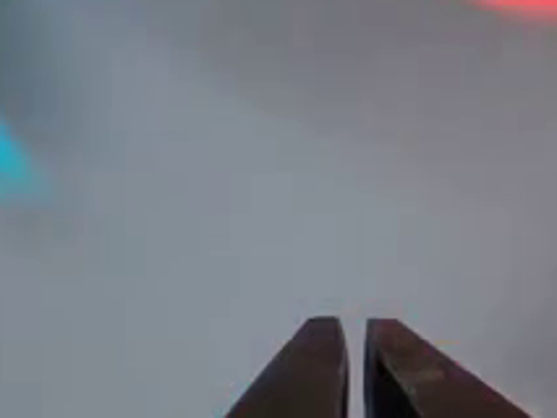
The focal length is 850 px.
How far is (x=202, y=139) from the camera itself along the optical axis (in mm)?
264

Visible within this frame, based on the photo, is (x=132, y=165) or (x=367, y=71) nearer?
(x=367, y=71)

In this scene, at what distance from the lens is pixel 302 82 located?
24.6 cm

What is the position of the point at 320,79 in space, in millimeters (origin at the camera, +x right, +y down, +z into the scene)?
(12, -37, 244)

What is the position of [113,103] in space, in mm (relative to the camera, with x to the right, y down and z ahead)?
(-51, -33, 266)

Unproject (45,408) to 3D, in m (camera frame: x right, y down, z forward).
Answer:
(-0.096, 0.082, 0.349)

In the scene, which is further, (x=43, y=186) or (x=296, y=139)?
(x=43, y=186)

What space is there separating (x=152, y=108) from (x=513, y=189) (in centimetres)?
11.0

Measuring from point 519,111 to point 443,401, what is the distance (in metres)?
0.168

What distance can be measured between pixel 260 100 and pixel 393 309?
0.082 meters

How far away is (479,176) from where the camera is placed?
0.809 ft

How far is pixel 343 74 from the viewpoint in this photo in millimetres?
242

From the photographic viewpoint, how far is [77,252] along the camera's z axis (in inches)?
11.86

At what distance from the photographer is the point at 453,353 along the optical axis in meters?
0.282

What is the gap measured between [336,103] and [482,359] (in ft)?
0.327

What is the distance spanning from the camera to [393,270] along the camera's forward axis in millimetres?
271

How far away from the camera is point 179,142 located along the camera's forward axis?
267mm

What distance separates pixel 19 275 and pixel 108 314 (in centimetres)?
3.6

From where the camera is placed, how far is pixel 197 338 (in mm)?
307

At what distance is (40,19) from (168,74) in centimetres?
4.2
